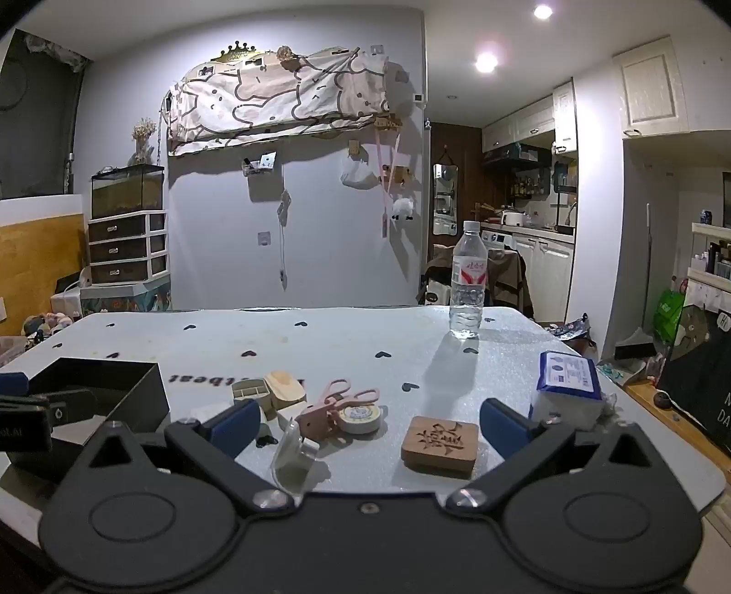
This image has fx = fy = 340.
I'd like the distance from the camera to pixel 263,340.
~61.9 cm
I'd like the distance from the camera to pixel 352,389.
~46.1 cm
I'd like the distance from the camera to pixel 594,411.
~32.4 cm
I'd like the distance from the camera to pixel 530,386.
~45.9 cm
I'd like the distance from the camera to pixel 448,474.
~29.9 cm
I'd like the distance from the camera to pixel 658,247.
~129.7 cm
